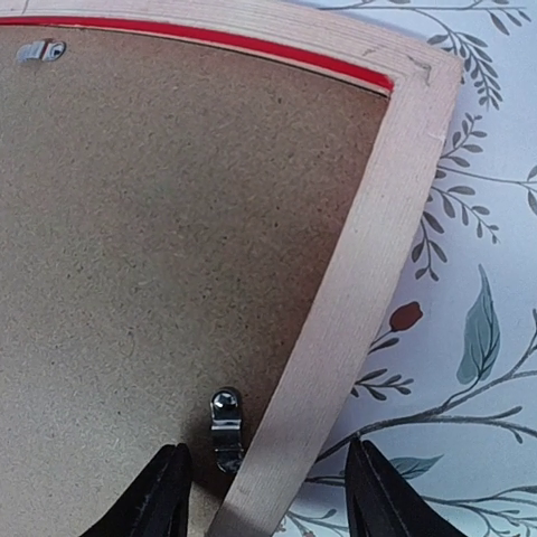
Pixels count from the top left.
Q: How far must the end effector move forward until its tips are level with the metal clip seen at 226,405? Reply in plain English.
A: Depth-wise, along the approach, the metal clip seen at 226,405 lies in front of the fingers by 1.1 cm.
Q: Relative to the gripper, how far over to the left or right is the metal clip seen at 226,405? Reply in plain English.
A: The arm's lateral step to align the jaws with the metal clip seen at 226,405 is 1.1 cm to the left.
Q: In the wrist camera's image, what's the vertical gap between the metal clip seen at 226,405 and the gripper's pointing direction? Reply in plain English.
A: To line the gripper up with the metal clip seen at 226,405 in its own frame, it must move 1.1 cm up.
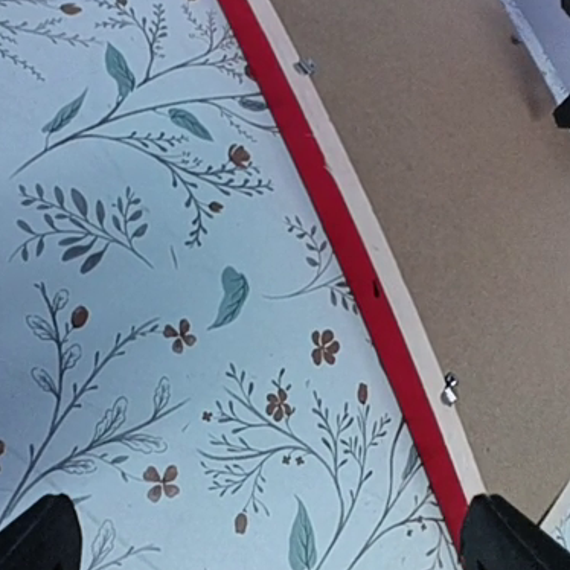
Q: How far must the end effector move forward until its tips are level with the small metal clip seen at 448,378? Reply in plain English.
A: Depth-wise, along the approach, the small metal clip seen at 448,378 lies in front of the fingers by 13.1 cm.
Q: Relative to the gripper, how far over to the left or right is the small metal clip seen at 448,378? Reply in plain English.
A: The arm's lateral step to align the jaws with the small metal clip seen at 448,378 is 8.7 cm to the right.
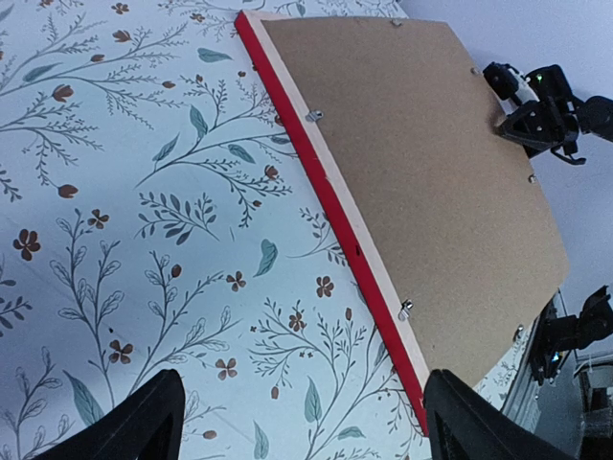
Q: How far must the end effector move forward until its tips are level with the small metal clip seen at 313,115? Reply in plain English.
A: Depth-wise, along the approach, the small metal clip seen at 313,115 lies in front of the fingers by 20.9 cm.
Q: Relative to the gripper, how far over to the left or right is the small metal clip seen at 313,115? Reply in plain English.
A: The arm's lateral step to align the jaws with the small metal clip seen at 313,115 is 0.7 cm to the right.
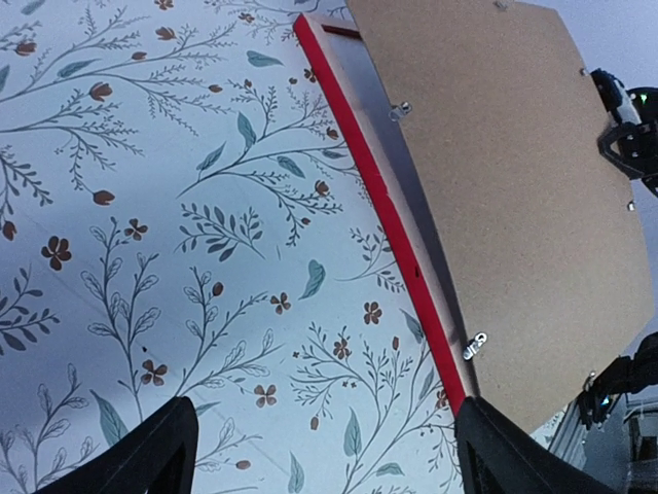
Q: How far must the end effector move forward until its tips are level with the small metal clip seen at 476,344? Reply in plain English.
A: Depth-wise, along the approach, the small metal clip seen at 476,344 lies in front of the fingers by 11.4 cm.
Q: Relative to the gripper, how far over to the left or right is the small metal clip seen at 476,344? Reply in plain English.
A: The arm's lateral step to align the jaws with the small metal clip seen at 476,344 is 10.8 cm to the right.
